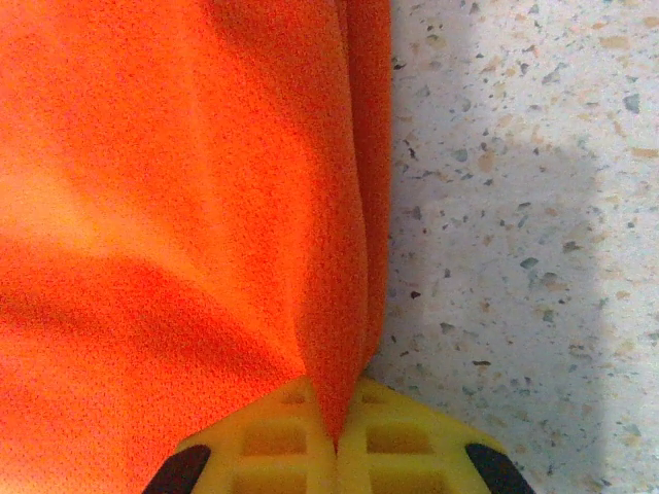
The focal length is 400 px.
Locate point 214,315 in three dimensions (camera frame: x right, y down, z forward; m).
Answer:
(-0.028, 0.016, 0.098)

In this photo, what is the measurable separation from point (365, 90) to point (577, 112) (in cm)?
4.5

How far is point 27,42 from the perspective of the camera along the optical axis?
0.11m

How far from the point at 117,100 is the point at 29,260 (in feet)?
0.17

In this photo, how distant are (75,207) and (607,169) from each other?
127mm

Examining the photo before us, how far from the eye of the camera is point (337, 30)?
8.6 centimetres

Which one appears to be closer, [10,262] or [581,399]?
[581,399]

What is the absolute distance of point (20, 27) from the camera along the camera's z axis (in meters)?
0.12

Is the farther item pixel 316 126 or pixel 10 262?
pixel 10 262

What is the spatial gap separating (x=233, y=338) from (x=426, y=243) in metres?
0.05

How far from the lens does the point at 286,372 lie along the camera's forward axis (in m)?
0.09

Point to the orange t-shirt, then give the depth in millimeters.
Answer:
(165, 206), 101 millimeters

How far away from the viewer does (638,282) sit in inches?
3.05

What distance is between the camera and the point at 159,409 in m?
0.10

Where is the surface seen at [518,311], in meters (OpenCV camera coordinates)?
(0.040, 0.013, 0.086)

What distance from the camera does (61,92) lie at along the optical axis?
4.39 inches

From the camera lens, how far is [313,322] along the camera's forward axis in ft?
0.26
